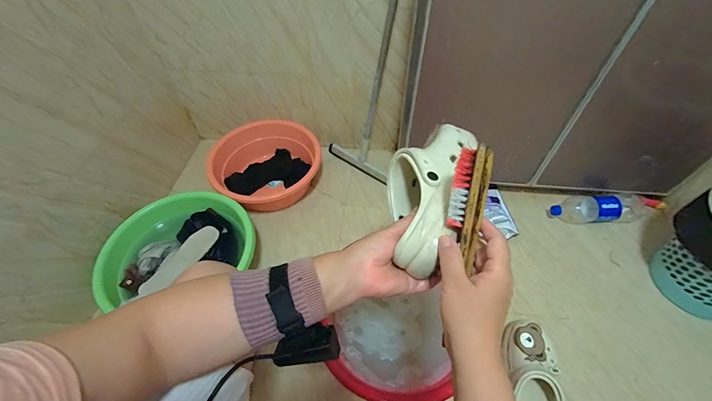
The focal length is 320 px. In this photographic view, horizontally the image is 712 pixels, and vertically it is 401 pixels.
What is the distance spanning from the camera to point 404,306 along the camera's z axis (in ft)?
2.408

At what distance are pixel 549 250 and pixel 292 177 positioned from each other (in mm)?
800

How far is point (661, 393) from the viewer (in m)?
0.675

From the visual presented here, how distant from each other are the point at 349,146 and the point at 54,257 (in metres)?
0.845

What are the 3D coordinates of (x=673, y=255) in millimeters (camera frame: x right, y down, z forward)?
(750, 130, 766)

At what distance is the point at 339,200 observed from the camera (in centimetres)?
102.6

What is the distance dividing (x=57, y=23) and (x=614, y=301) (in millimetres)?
1427

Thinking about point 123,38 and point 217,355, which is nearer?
point 217,355

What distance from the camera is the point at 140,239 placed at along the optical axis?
853 mm

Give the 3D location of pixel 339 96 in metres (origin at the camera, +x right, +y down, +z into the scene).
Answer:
(-0.050, -0.317, 0.988)

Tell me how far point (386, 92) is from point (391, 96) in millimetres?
22

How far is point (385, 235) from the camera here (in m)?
0.389

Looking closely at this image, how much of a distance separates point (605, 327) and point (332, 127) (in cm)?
91.2

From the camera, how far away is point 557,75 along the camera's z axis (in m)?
0.701

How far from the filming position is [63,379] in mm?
219

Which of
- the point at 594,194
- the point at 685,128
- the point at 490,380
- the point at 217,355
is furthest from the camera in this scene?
the point at 594,194

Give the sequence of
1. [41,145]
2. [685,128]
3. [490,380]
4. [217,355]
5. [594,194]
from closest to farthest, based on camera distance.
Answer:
1. [490,380]
2. [217,355]
3. [41,145]
4. [685,128]
5. [594,194]

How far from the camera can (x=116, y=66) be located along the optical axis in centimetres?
85.1

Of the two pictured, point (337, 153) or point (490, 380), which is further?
point (337, 153)

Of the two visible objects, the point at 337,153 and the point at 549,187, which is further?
the point at 337,153

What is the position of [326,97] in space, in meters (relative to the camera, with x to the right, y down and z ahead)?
(-0.091, -0.319, 1.002)

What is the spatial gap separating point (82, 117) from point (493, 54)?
37.86 inches

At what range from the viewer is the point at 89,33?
2.520 feet
